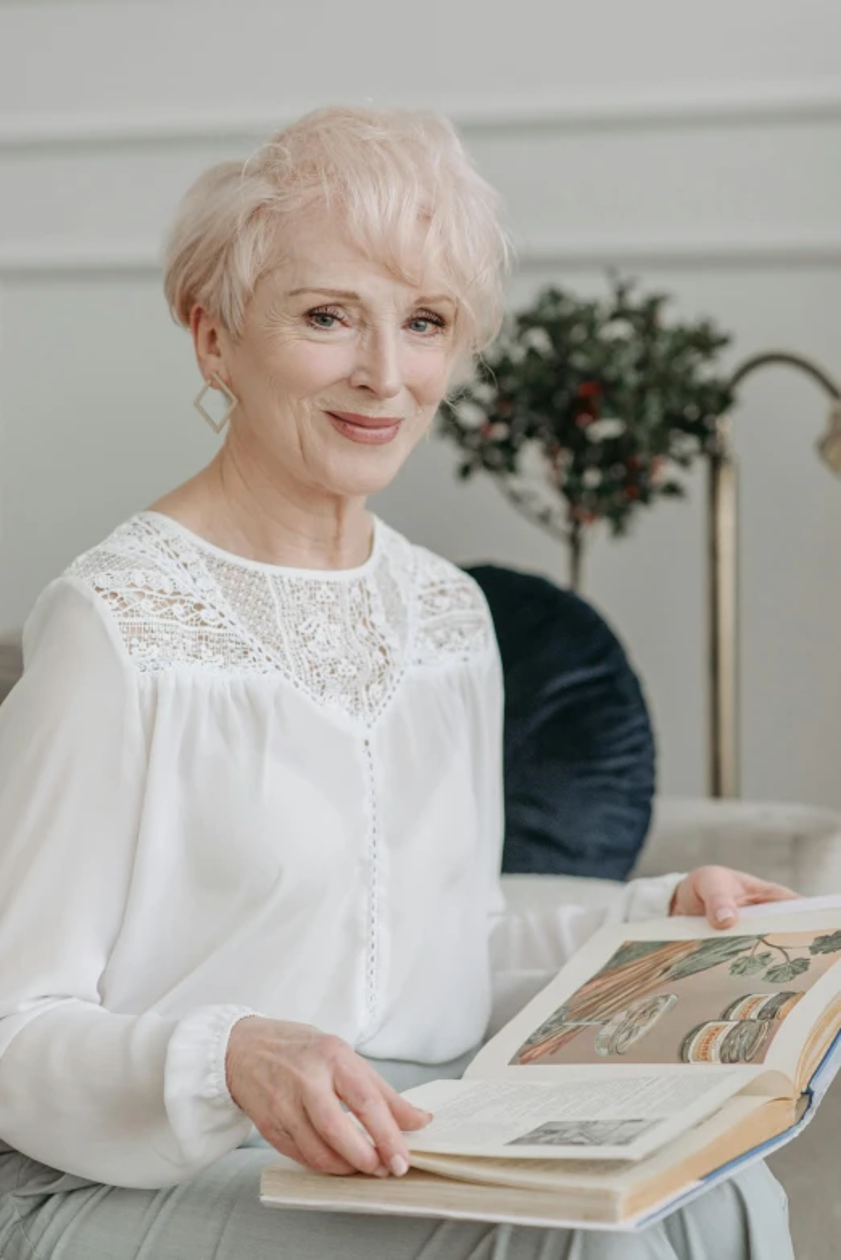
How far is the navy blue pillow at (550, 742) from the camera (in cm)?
242.9
